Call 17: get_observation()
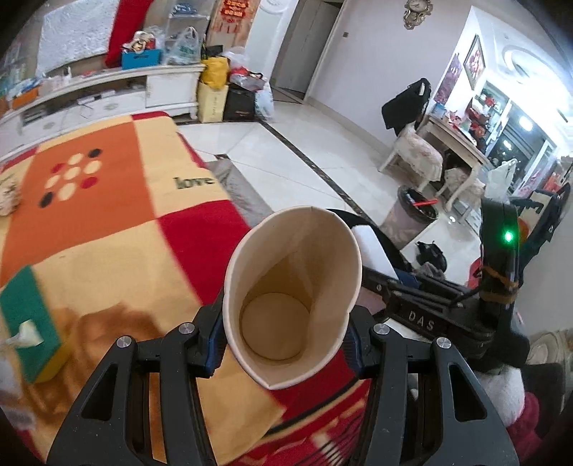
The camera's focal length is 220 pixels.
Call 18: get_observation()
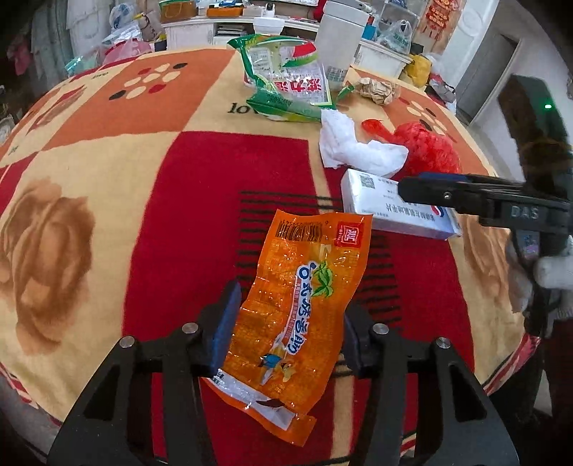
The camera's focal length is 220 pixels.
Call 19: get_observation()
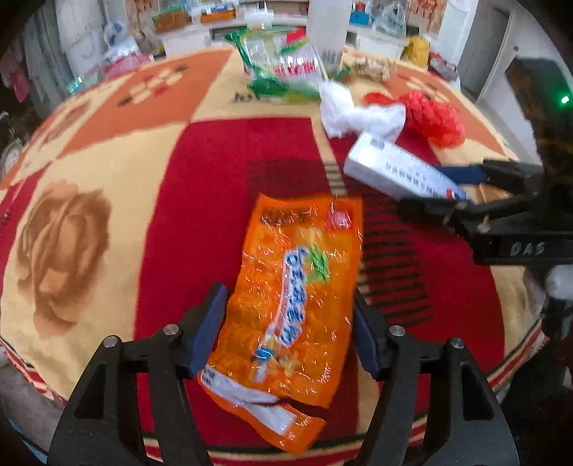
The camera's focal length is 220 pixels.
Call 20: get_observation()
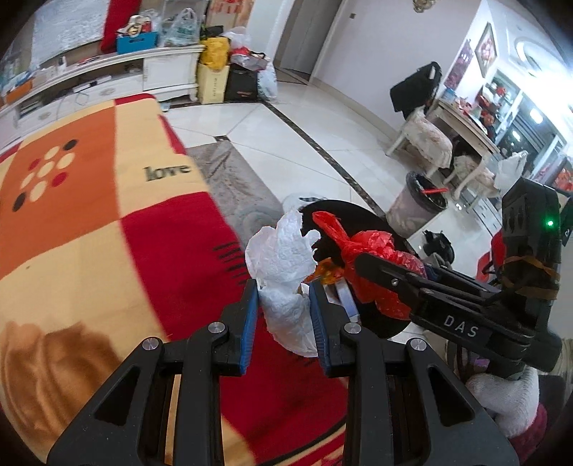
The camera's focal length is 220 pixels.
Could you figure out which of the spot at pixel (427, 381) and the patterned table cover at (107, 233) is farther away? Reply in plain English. I'd go with the patterned table cover at (107, 233).
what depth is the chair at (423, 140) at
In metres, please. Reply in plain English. Maybe 1.44 m.
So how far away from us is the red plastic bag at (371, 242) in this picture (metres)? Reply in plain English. Approximately 0.17 m.
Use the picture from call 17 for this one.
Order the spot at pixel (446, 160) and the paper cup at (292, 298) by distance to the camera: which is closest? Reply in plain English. Pretty sure it's the paper cup at (292, 298).
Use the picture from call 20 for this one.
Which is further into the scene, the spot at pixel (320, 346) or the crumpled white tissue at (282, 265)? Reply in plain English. The crumpled white tissue at (282, 265) is the farther one.
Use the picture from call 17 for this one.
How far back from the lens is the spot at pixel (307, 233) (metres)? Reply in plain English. Looks like 0.12 m.
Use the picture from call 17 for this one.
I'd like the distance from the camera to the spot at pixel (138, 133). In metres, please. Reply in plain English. It's about 0.33 m away.
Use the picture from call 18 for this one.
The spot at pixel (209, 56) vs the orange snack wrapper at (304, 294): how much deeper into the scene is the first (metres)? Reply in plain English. The spot at pixel (209, 56) is farther by 0.19 m.
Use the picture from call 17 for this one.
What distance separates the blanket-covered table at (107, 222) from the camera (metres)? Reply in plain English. Estimated at 0.20 m.
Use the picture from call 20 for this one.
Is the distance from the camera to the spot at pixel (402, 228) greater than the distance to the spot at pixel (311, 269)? Yes.
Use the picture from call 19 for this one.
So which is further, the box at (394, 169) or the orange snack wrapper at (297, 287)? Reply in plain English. The box is the more distant one.
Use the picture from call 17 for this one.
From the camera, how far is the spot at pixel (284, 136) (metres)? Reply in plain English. Approximately 1.75 m.
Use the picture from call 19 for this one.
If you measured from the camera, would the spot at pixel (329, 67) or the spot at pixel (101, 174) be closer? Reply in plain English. It looks like the spot at pixel (101, 174) is nearer.
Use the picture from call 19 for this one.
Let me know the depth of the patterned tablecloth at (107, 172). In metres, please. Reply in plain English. Approximately 0.16 m.
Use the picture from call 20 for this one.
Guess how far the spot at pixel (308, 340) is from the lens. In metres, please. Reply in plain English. It's 0.11 m away.
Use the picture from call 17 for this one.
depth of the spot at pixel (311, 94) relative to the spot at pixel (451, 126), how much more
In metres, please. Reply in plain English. My estimate is 1.26 m.
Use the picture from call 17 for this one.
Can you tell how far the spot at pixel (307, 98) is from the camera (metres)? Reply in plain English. The spot at pixel (307, 98) sits about 3.00 m away.
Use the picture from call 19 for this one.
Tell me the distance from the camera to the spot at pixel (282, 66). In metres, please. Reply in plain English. It's roughly 0.21 m from the lens.
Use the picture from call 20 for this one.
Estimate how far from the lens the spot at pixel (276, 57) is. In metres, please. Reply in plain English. 2.88 m.
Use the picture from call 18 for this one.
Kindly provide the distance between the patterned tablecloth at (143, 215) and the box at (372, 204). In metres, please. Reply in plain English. About 0.17 m apart.
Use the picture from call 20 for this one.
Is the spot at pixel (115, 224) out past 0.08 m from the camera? Yes.
